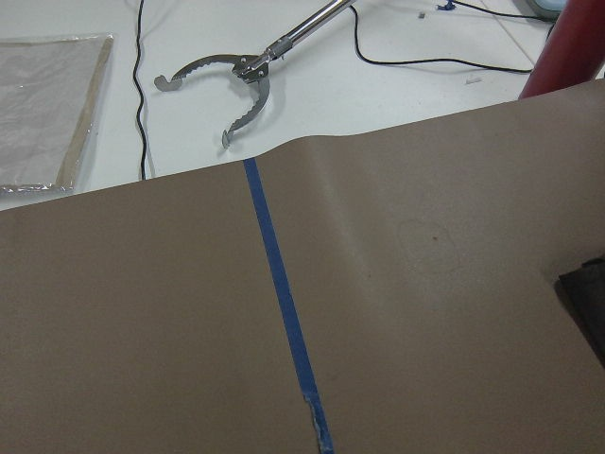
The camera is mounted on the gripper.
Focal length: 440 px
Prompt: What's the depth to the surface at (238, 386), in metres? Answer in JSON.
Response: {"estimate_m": 0.280}

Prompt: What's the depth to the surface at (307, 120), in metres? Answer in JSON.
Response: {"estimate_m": 0.549}

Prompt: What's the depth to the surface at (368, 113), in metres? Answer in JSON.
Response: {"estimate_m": 0.553}

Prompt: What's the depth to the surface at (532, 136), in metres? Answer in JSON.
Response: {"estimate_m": 0.384}

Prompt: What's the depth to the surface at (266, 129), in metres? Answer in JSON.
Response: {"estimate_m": 0.542}

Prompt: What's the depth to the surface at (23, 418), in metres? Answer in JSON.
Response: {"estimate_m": 0.274}

